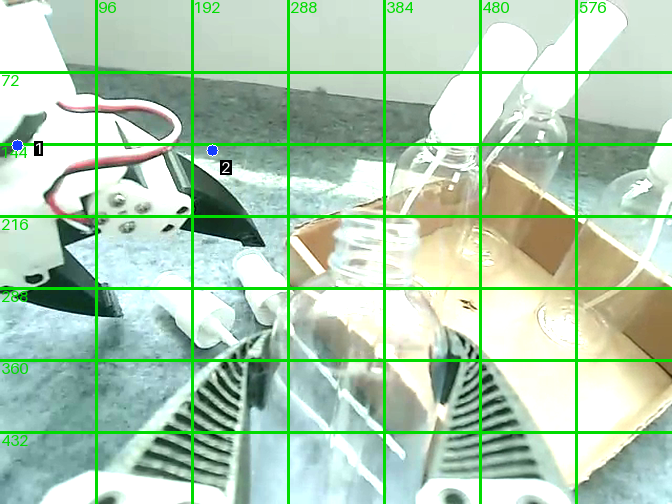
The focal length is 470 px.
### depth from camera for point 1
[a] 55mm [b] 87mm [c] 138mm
[c] 138mm

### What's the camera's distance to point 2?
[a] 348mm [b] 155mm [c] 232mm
[a] 348mm

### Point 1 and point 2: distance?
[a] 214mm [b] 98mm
[a] 214mm

